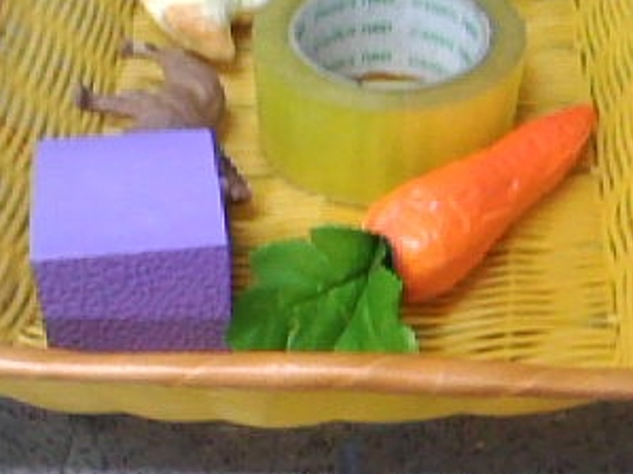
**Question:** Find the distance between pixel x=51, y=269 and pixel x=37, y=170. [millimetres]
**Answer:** Around 40 millimeters.

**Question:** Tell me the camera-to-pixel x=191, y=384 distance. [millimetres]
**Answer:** Around 284 millimeters.

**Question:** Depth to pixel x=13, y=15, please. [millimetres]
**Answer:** Around 446 millimeters.

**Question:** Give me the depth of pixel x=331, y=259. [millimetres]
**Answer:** Around 352 millimeters.

